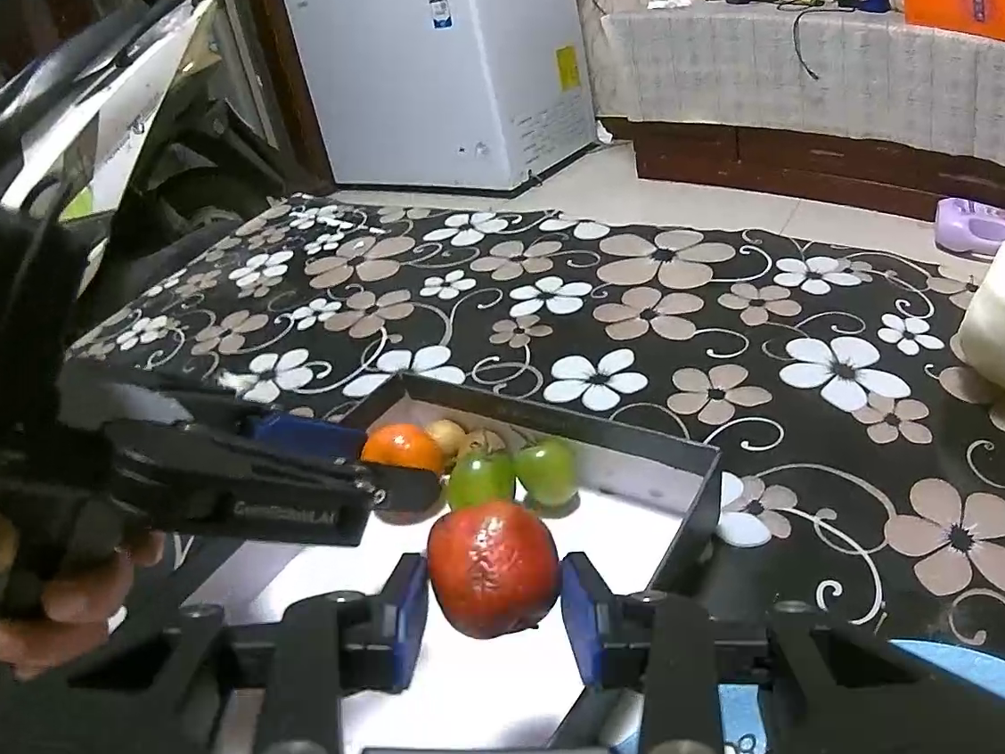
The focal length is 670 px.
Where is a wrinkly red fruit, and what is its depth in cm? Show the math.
Position in the image: (494, 568)
Edge pixels: (478, 506), (512, 632)
Apparent size = sqrt((512 - 478)^2 + (632 - 506)^2) = 131 px
Real size ≈ 2.8 cm
Distance from the camera = focal length * real size / apparent size = 670 * 2.8 / 131 = 14.3 cm
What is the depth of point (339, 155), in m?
2.19
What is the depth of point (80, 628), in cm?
19.1
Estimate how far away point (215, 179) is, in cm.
131.9
